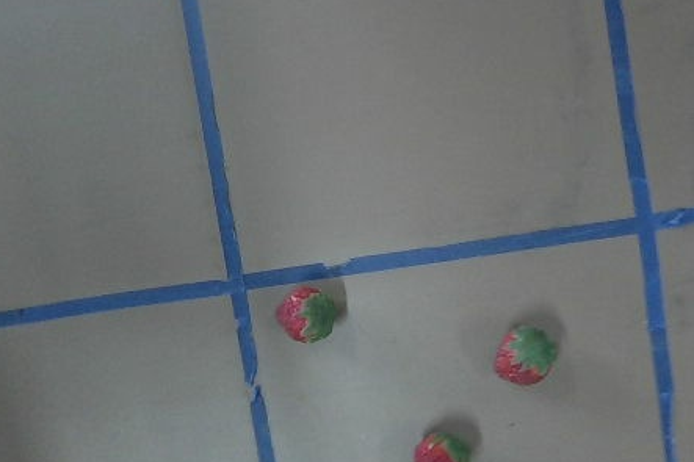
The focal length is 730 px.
Operator: Any idea how wide the strawberry near [525, 356] is in cm?
Robot: Around 2.9cm, I'd say.
Operator: Estimate the distance between the camera and the strawberry near [525, 356]. Measure in cm.
Robot: Somewhere near 40.2cm.
